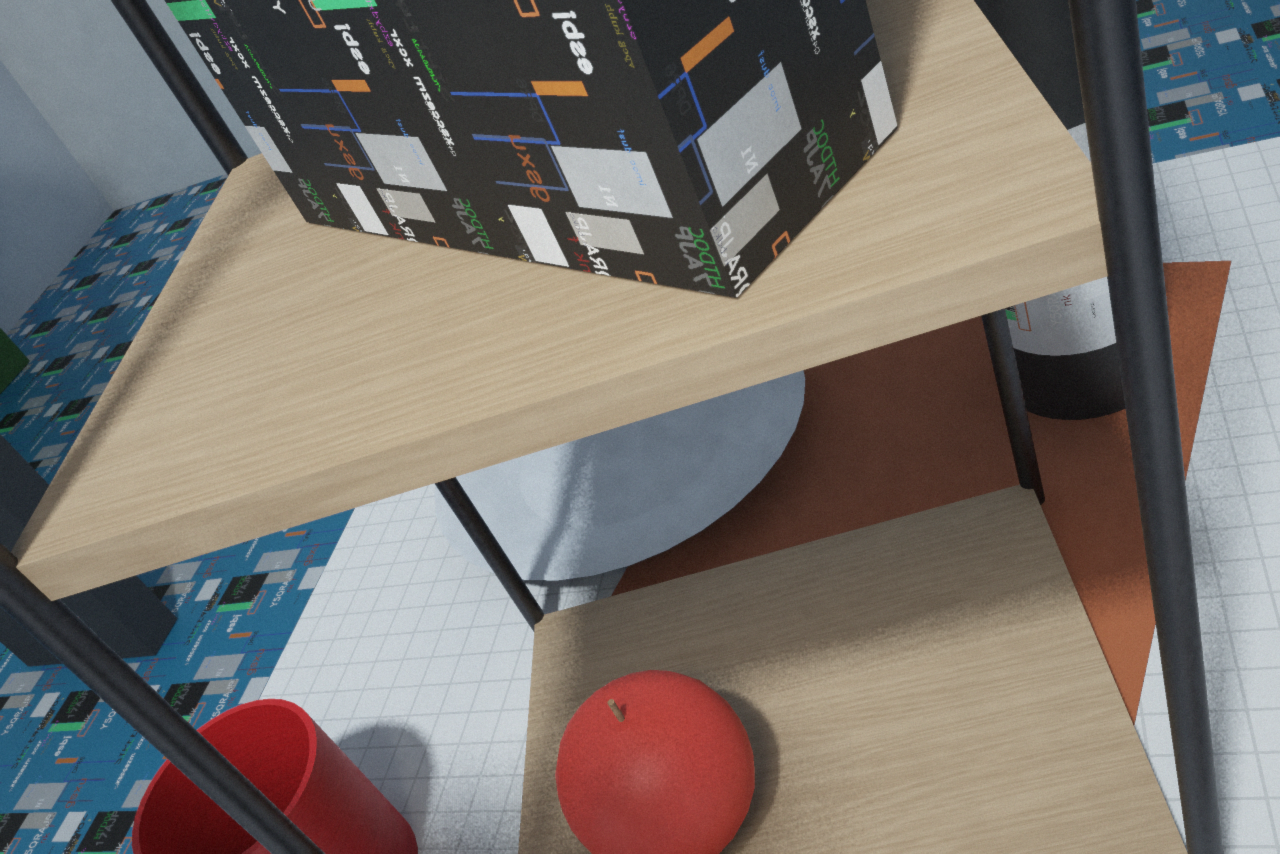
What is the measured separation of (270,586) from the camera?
184.1cm

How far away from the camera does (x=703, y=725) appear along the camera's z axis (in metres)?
0.394

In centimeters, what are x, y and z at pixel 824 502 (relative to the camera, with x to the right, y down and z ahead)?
(8.9, 3.7, 55.1)

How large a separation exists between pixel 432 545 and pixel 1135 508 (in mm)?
365

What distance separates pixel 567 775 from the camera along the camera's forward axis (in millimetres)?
399

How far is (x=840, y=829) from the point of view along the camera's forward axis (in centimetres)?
41.0

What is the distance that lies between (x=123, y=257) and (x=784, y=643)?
10.726 ft

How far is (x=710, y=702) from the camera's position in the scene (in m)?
0.404

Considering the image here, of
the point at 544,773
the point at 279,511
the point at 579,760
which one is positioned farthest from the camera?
the point at 544,773

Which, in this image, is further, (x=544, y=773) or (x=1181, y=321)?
(x=1181, y=321)

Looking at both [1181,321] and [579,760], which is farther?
[1181,321]

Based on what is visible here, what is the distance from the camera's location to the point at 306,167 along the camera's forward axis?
30.3cm

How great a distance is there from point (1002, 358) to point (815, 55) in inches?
10.22

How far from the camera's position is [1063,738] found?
0.404 metres

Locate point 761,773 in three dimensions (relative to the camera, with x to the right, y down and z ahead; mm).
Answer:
(47, 134, 439)

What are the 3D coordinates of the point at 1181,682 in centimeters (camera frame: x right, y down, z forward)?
(12.8, 6.0, 26.8)

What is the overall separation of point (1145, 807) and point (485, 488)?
0.379 m

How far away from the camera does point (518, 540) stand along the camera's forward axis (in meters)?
0.596

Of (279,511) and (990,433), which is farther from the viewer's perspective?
(990,433)

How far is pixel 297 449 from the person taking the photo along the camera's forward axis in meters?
0.237

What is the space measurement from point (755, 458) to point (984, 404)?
4.55 inches

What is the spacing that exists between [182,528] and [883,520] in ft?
1.177

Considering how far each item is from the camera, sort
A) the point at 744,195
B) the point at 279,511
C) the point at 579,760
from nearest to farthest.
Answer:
the point at 744,195
the point at 279,511
the point at 579,760
